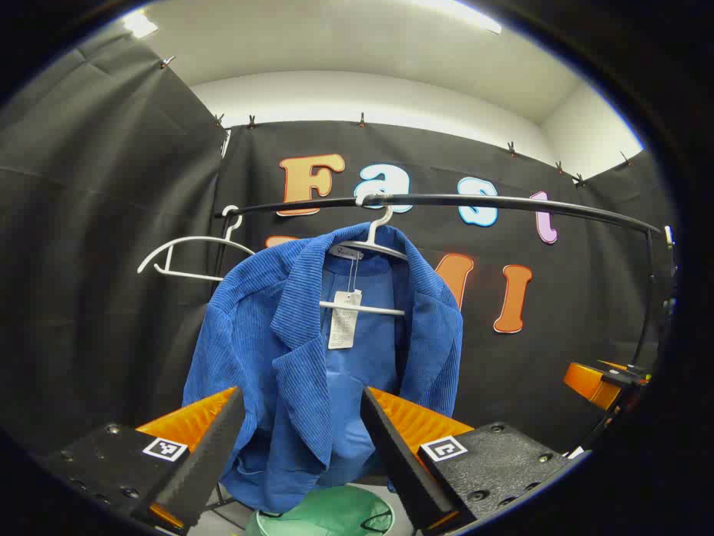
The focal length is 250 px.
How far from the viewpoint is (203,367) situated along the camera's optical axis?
0.730 ft

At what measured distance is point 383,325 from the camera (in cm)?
36.9

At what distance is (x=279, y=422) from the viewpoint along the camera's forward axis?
0.262m

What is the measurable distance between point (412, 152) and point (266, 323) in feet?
3.253

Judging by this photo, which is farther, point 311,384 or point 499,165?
point 499,165

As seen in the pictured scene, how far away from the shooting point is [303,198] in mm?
909

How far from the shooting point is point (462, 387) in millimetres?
771

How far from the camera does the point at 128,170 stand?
459 mm

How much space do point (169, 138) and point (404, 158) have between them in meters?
0.953

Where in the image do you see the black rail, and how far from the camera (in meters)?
(469, 201), 0.307 meters

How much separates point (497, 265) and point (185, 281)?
1.240 metres

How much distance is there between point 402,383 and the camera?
1.111 feet

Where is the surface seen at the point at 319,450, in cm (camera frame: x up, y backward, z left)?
(-27.1, -23.8, 3.3)

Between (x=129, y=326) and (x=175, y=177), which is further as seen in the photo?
(x=175, y=177)

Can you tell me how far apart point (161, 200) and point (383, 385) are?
0.937 m

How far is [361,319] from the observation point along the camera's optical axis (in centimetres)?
36.7

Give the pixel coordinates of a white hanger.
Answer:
(370,241)

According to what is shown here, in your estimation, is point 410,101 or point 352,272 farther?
point 410,101

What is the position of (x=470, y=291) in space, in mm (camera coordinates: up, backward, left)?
(-93, -832, -422)
